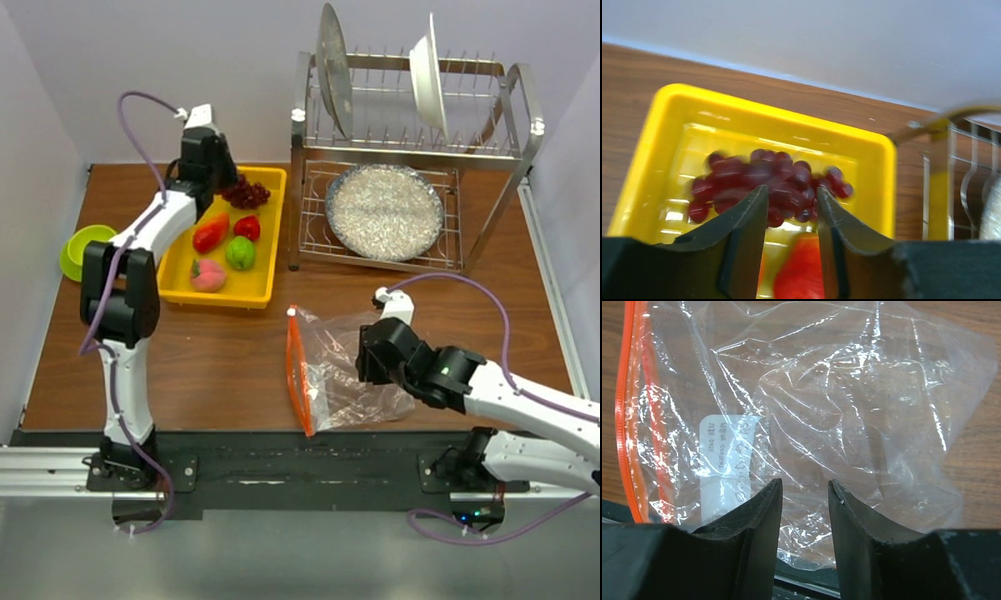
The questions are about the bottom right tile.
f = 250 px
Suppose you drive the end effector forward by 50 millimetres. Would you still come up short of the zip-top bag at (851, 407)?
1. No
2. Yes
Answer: 2.
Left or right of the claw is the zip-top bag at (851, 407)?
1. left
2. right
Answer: 2.
